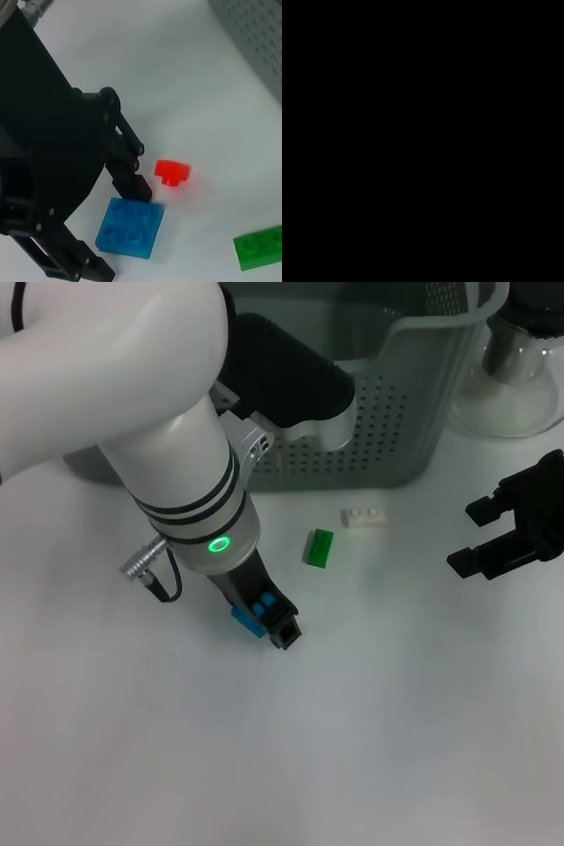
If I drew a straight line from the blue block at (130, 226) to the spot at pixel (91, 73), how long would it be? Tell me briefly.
About 0.140 m apart.

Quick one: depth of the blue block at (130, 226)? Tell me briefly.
Its depth is about 0.316 m.

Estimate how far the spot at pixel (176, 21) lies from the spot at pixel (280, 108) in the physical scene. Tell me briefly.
Approximately 0.117 m.

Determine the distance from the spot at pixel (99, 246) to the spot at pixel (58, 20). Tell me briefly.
I'd say 0.215 m.

